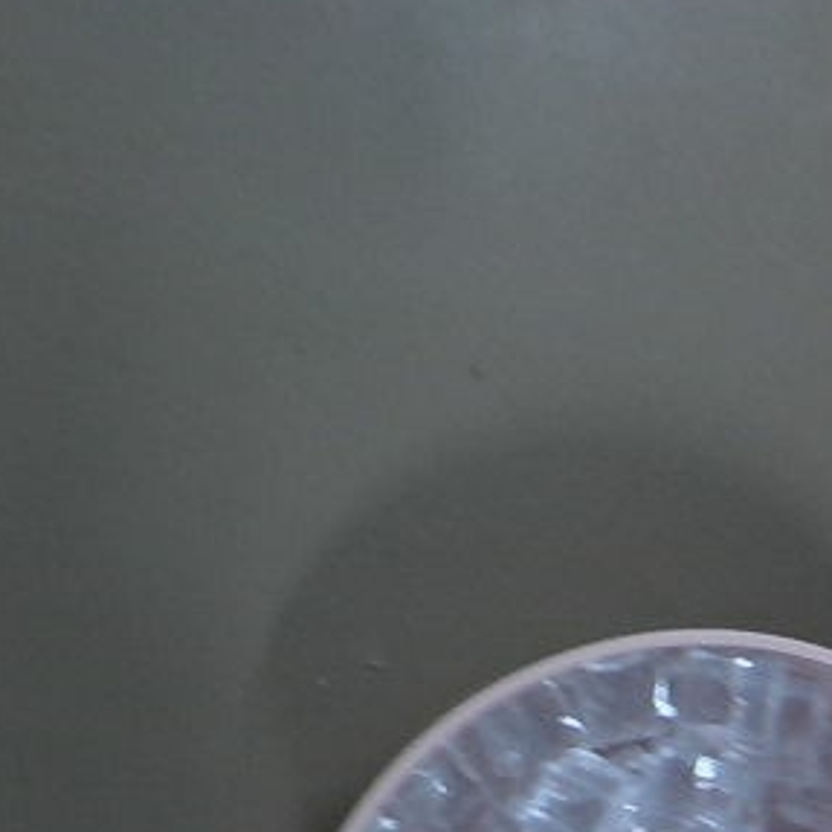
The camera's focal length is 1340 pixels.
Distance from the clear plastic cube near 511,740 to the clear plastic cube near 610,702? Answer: Around 1.0 inches.
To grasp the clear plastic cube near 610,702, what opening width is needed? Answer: Around 0.9 inches.
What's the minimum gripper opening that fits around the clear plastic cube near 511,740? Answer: Around 1.1 inches.
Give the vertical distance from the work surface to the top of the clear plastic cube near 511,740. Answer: Around 3.5 inches.
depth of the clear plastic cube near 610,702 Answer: Around 12.9 inches.
